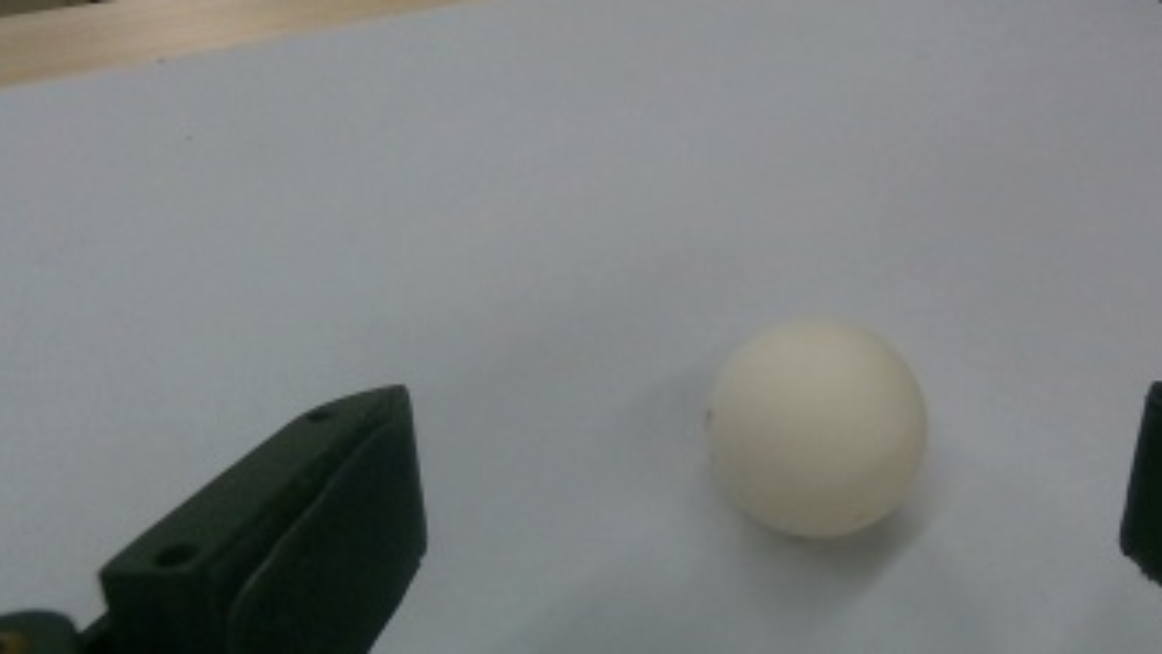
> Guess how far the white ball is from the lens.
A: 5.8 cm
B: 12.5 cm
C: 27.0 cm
B
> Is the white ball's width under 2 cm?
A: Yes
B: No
B
